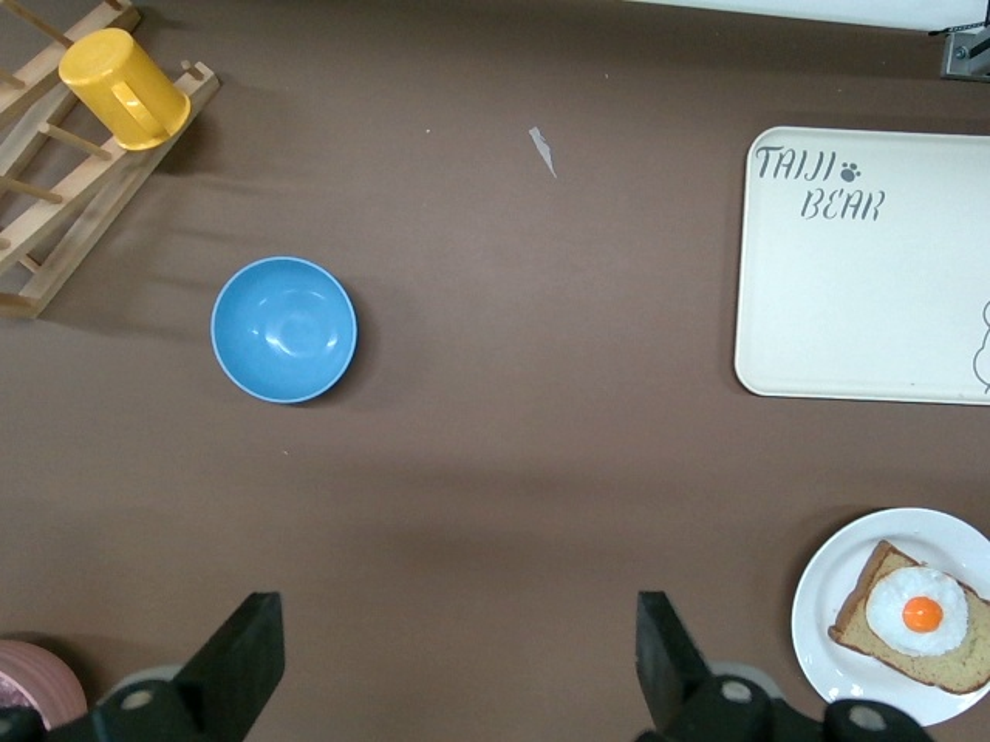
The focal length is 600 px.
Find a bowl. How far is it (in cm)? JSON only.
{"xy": [283, 325], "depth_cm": 58.6}
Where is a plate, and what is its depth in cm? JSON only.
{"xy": [944, 541], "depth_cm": 58.6}
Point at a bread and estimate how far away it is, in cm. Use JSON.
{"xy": [961, 671], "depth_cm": 54.1}
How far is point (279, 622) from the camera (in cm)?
15.1
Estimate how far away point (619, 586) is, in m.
0.613
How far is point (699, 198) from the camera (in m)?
0.593
